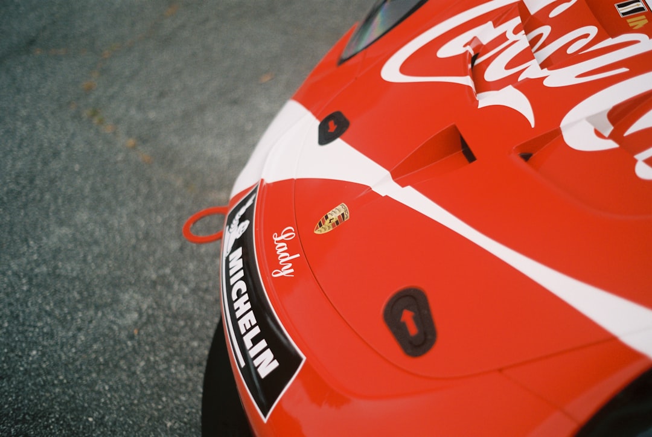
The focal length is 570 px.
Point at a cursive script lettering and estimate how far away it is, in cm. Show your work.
Location: (284, 252)
Edges: (284, 275), (285, 227)
Span in pixels = √((285 - 284)² + (275 - 227)²) = 48 px
True span ≈ 8.0 cm
Distance = focal length × true span / span in pixels = 570 × 8.0 / 48 = 95.0 cm
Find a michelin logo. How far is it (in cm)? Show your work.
Location: (254, 316)
Edges: (233, 209), (266, 420)
Span in pixels = √((266 - 233)² + (420 - 209)²) = 214 px
True span ≈ 34.3 cm
Distance = focal length × true span / span in pixels = 570 × 34.3 / 214 = 91.4 cm
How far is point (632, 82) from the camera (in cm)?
88.9
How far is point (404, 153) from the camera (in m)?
0.958
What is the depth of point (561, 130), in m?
0.891
